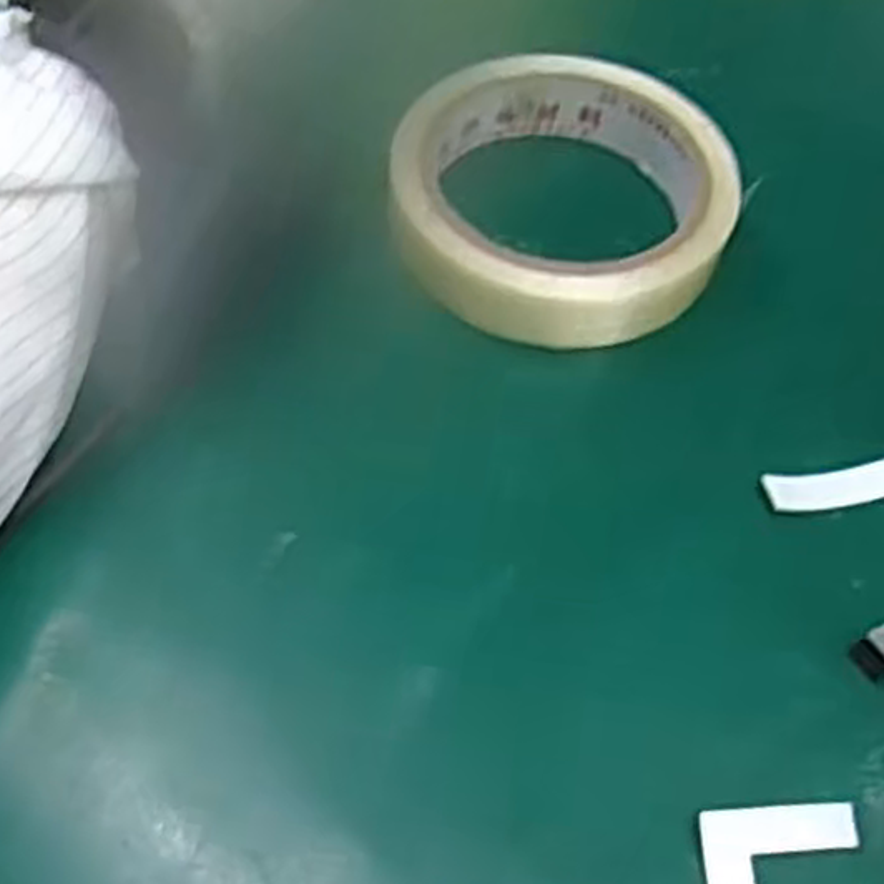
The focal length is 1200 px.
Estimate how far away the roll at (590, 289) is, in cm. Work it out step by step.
Endpoints: (388, 197), (743, 197)
Real size ≈ 10.3 cm
Size in the image = 743 - 388 = 355 px
Distance = focal length * real size / size in the image = 1200 * 10.3 / 355 = 34.8 cm
